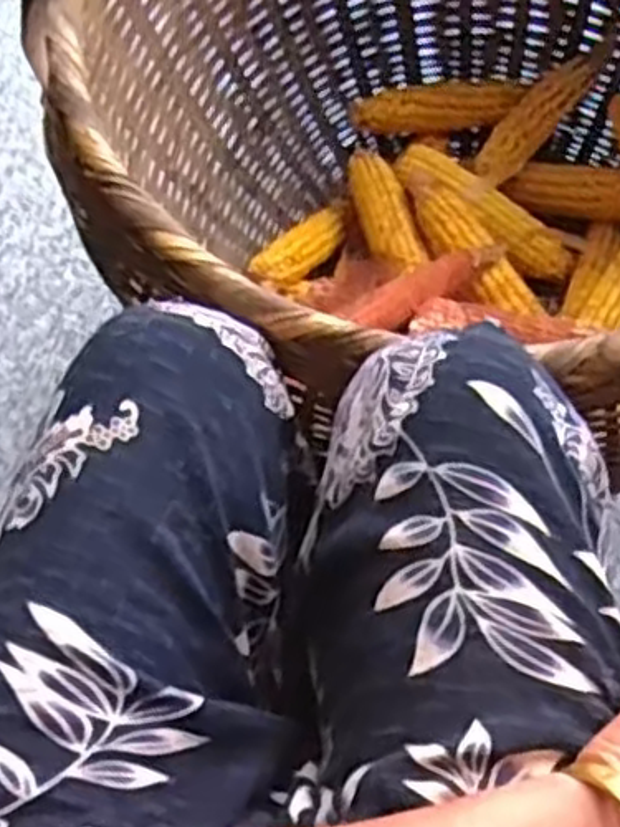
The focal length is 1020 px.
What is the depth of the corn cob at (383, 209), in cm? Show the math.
Endpoints: (360, 150), (404, 270)
Actual span ~ 10.4 cm
Span in pixels = sqrt((404 - 360)**2 + (270 - 150)**2) = 128 px
Depth = focal length * actual span / span in pixels = 1020 * 10.4 / 128 = 82.9 cm
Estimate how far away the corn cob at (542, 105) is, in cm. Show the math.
Endpoints: (607, 40), (480, 181)
Actual span ~ 15.8 cm
Span in pixels = sqrt((607 - 480)**2 + (181 - 40)**2) = 190 px
Depth = focal length * actual span / span in pixels = 1020 * 15.8 / 190 = 84.8 cm
